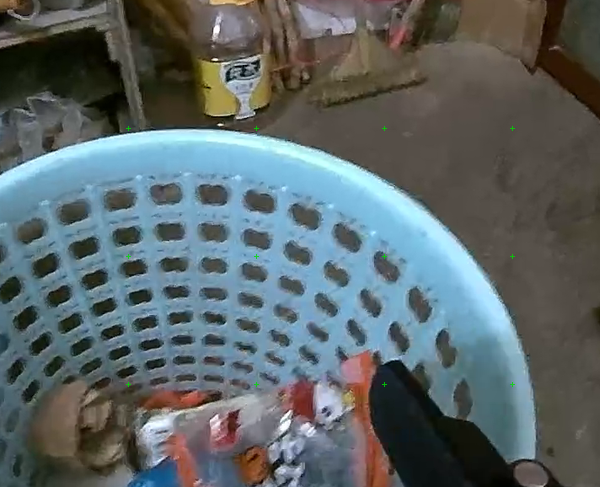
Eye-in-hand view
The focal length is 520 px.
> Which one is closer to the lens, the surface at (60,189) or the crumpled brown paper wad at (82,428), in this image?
The surface at (60,189), it seems.
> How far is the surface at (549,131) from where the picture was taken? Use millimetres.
The camera is 1189 mm from the surface at (549,131).
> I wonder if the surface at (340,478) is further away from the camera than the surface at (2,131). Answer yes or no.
No.
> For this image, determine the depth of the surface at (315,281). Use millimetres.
The depth is 268 mm.
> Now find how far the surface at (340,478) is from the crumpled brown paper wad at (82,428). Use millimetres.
Just about 150 mm.
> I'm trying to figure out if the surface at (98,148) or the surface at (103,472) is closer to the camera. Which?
Closer: the surface at (98,148)
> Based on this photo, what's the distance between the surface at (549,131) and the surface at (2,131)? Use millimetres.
1240 mm
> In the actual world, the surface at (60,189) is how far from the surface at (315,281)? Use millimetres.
I'd say 135 mm.
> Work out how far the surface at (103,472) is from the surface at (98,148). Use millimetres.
It's about 187 mm.
